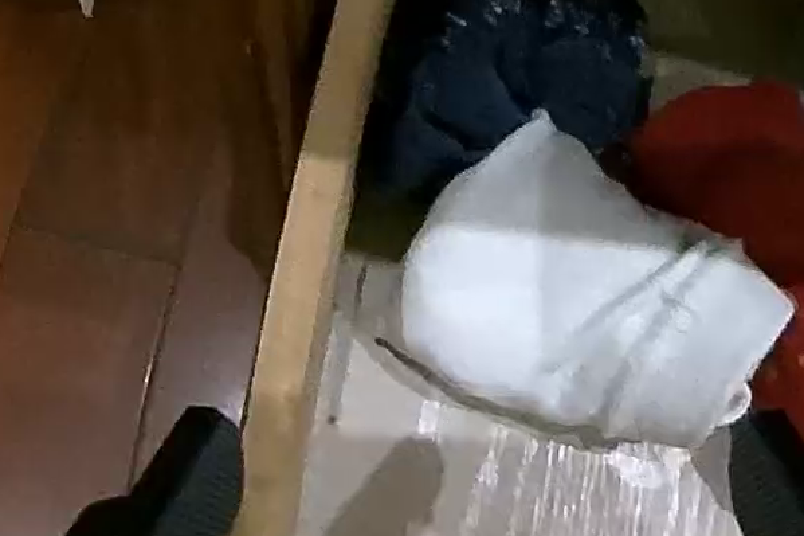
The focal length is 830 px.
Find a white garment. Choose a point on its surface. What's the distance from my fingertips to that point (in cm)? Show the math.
Where the fingertips would meet: pixel (482, 404), depth ≈ 13.1 cm
White garment: pixel (552, 297), depth ≈ 19.5 cm
Ahead = object depth - fingertip depth = 19.5 - 13.1 = 6.4 cm
Right of the fingertips ≈ 1.7 cm
Down from the fingertips ≈ -0.9 cm
Straight-line distance = √(ahead² + right² + down²) = √(6.4² + 1.7² + (-0.9)²) = 6.7 cm
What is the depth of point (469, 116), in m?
0.201
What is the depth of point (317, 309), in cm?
16.3
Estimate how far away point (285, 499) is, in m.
0.154
